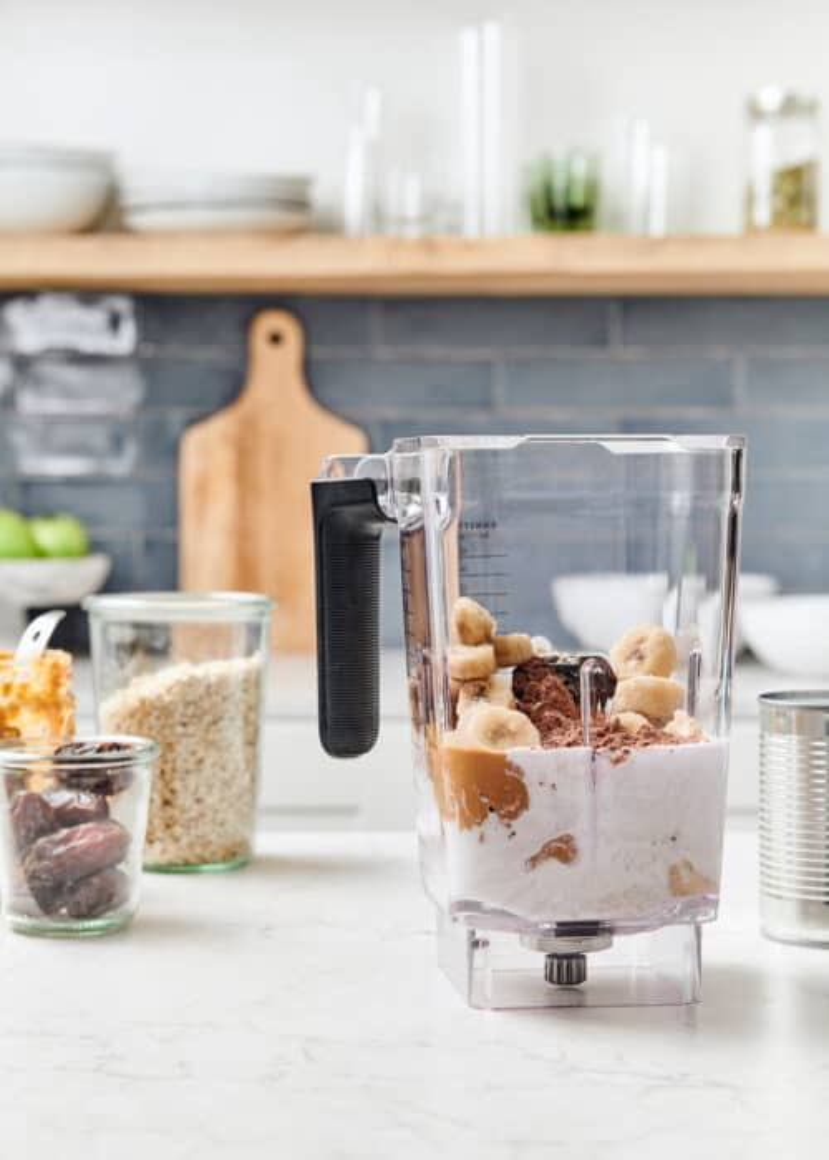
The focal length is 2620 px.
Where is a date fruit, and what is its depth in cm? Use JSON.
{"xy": [73, 854], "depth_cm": 120.2}
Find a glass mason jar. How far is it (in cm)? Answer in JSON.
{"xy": [188, 715], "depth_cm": 134.7}
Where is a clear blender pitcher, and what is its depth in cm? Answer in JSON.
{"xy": [551, 695], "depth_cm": 108.5}
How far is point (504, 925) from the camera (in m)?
1.092
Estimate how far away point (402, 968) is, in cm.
115.8
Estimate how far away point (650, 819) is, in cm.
108.7
